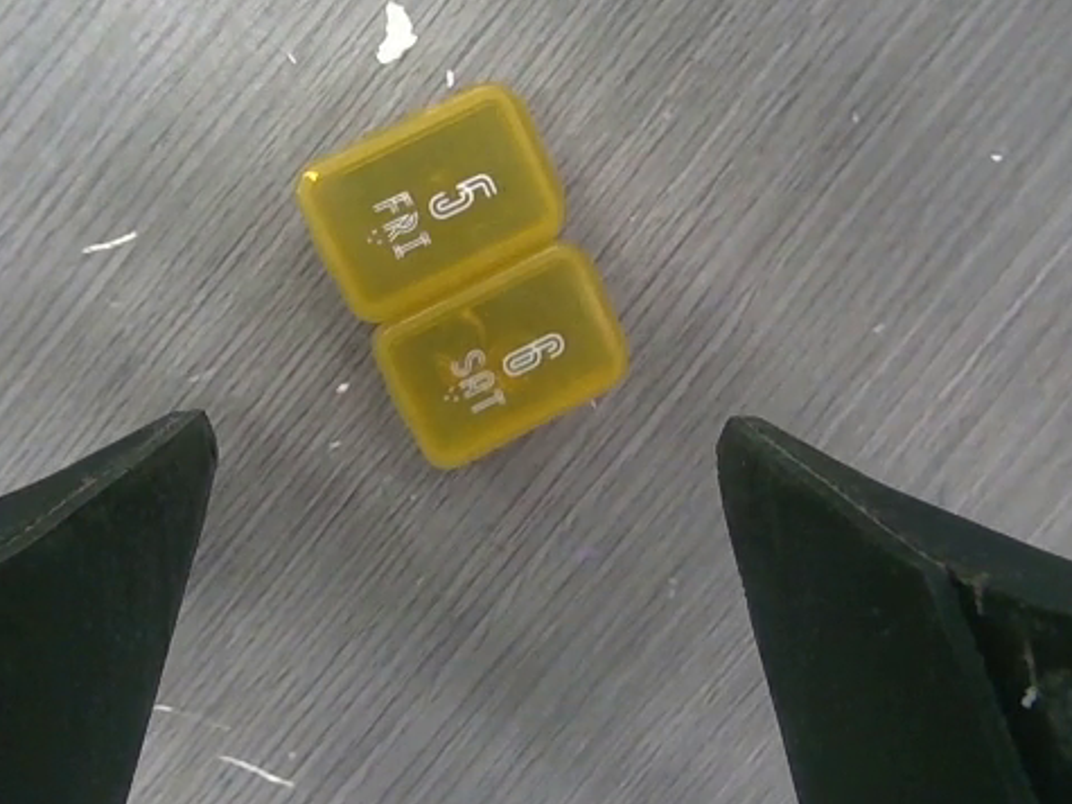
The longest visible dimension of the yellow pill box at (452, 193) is 4.1 cm.
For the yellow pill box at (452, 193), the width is 2.9 cm.
